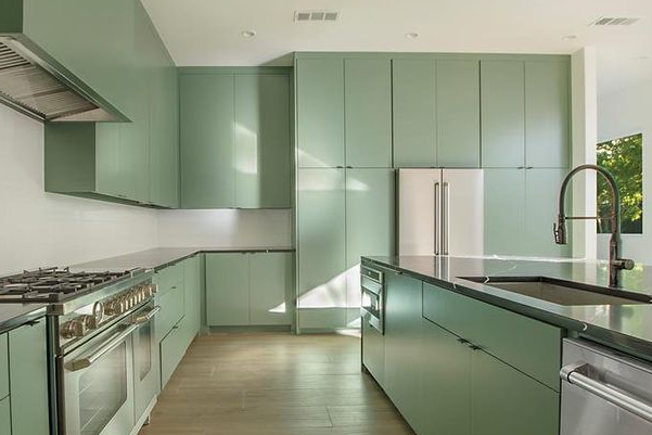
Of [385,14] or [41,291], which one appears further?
[385,14]

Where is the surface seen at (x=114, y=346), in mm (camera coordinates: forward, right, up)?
(1715, -875, -533)

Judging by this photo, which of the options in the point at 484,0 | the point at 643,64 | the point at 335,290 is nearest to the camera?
the point at 484,0

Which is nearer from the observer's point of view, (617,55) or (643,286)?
(643,286)

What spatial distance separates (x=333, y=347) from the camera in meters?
4.15

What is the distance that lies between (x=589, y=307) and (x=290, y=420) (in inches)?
71.7

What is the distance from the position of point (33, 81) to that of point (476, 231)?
413 centimetres

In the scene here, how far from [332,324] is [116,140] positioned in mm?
2869

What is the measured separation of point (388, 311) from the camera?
2.72m

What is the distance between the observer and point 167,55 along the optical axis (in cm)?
432

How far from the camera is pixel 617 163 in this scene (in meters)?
7.62

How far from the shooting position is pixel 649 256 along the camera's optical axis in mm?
6530

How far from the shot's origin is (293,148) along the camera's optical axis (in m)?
4.67

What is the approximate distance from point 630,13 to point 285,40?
9.82 feet

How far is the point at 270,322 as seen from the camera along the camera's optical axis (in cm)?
466

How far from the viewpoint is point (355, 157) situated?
467 cm

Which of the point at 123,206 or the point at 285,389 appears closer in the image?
the point at 285,389

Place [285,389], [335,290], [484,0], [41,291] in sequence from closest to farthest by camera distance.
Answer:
[41,291]
[285,389]
[484,0]
[335,290]

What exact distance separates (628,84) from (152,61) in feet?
20.5

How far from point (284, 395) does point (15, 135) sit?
2234 mm

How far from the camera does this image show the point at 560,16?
4.12 meters

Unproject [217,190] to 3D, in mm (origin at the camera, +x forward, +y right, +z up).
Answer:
(4855, -1235, 303)

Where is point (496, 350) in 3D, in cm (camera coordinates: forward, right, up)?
(147, 54, -43)
